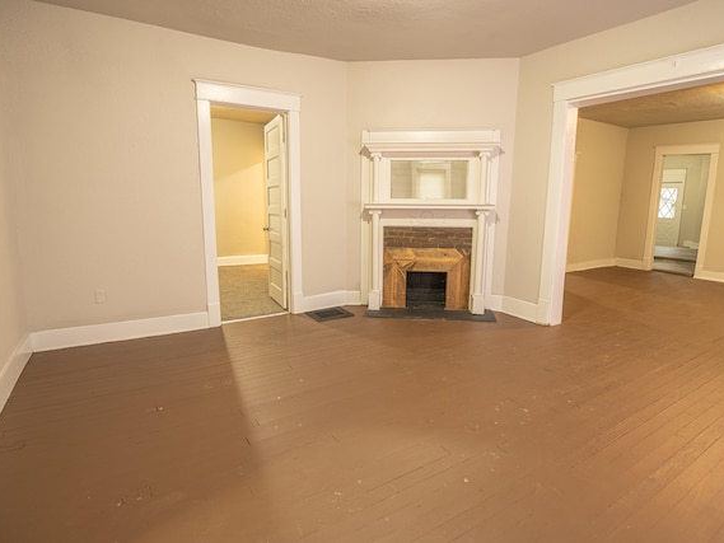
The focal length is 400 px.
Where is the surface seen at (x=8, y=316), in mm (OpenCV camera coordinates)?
(-2405, 303, 2814)

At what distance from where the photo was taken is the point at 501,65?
4269 mm

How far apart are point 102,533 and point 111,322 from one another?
97.2 inches

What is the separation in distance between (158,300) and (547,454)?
342 centimetres

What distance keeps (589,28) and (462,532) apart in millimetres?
3966

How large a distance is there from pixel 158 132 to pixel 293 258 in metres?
1.74

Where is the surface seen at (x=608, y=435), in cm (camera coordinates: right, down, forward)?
(137, 91, 220)

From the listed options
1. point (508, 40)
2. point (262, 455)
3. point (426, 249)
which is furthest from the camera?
point (426, 249)

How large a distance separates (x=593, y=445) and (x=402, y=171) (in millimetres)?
3269

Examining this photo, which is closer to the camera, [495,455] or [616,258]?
[495,455]

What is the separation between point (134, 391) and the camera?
108 inches

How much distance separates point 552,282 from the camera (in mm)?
4130

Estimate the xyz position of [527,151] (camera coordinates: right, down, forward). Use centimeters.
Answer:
(176, -127, 424)

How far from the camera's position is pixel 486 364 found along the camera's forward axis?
3167 mm

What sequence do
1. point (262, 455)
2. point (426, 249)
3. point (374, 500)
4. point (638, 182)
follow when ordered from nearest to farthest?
point (374, 500) → point (262, 455) → point (426, 249) → point (638, 182)

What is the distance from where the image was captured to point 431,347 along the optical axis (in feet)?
11.5

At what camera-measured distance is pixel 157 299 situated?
381 cm

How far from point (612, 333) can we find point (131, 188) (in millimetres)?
4689

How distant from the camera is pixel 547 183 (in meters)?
4.07

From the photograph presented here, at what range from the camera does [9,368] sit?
8.94 feet

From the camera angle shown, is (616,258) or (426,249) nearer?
(426,249)

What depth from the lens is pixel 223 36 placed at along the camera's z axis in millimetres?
3696

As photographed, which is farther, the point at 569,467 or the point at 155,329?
the point at 155,329
